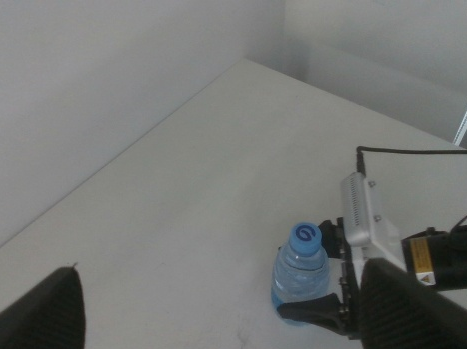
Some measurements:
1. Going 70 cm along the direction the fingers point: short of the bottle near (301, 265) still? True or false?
False.
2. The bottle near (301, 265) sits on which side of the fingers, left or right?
right
